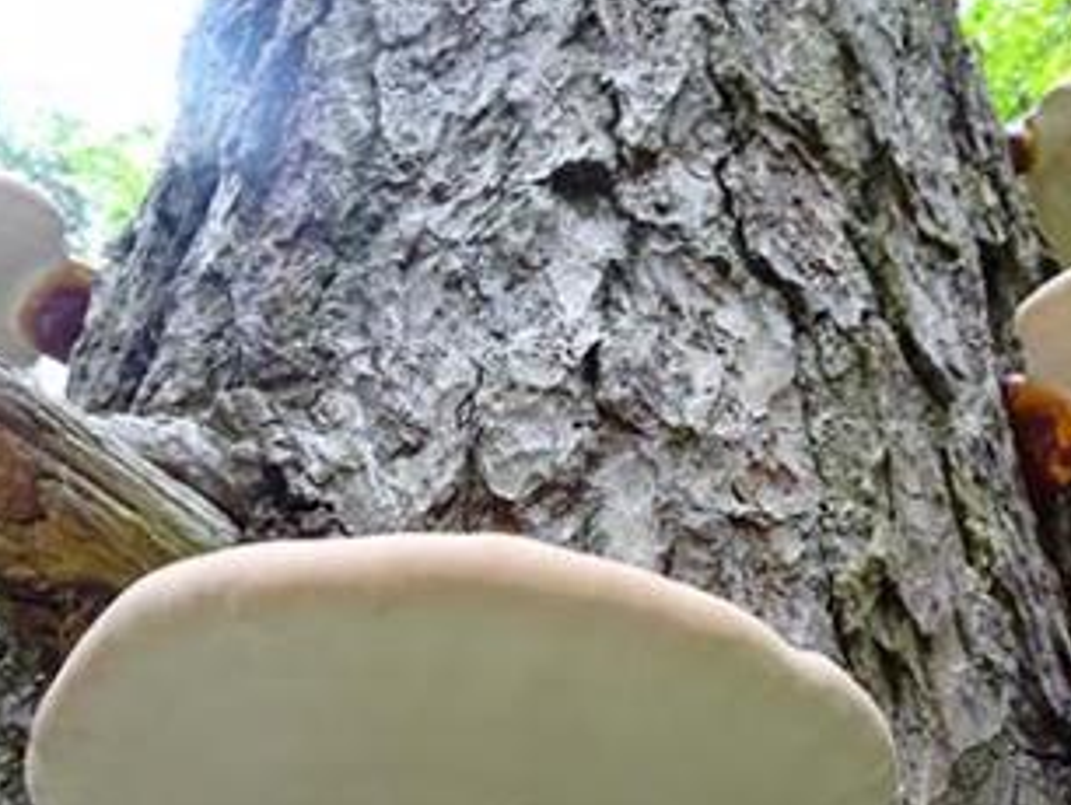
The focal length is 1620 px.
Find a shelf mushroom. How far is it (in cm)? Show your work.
Position in the image: (442, 761)
Edge pixels: (29, 754), (890, 761)
Size in pixels = √((890 - 29)² + (761 - 754)²) = 861 px
Actual size ≈ 19.5 cm
Depth = focal length · actual size / size in pixels = 1620 · 19.5 / 861 = 36.7 cm
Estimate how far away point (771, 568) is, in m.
0.515
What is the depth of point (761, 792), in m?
0.378
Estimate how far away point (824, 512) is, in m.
0.535
